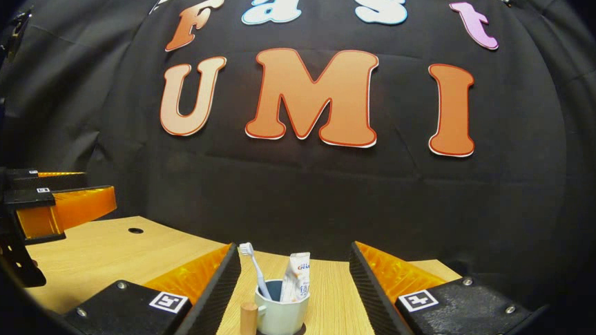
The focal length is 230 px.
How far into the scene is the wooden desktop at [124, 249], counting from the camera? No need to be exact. Approximately 41 centimeters.
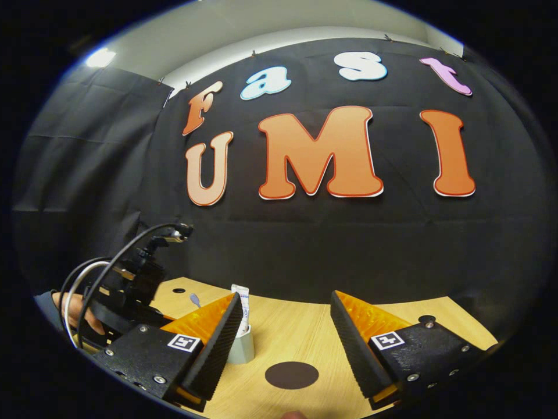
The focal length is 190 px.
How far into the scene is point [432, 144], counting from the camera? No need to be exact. Approximately 35 centimeters.
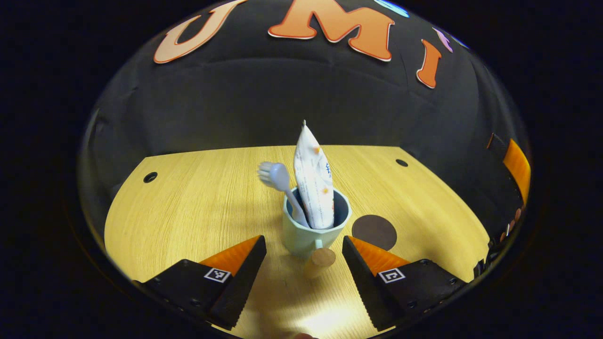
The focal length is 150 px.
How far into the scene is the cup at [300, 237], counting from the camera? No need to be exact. Approximately 16 centimeters.
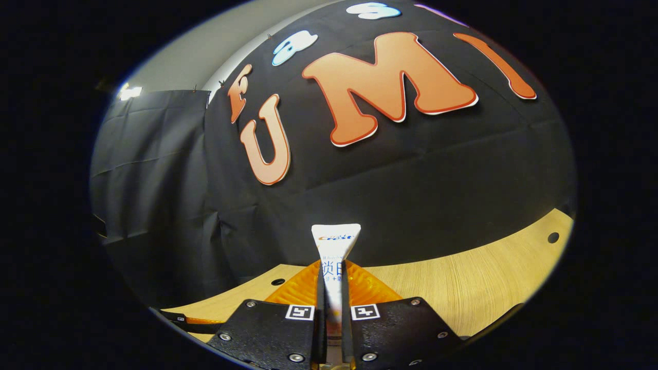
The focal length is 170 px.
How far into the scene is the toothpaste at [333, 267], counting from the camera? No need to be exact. Approximately 12 centimeters.
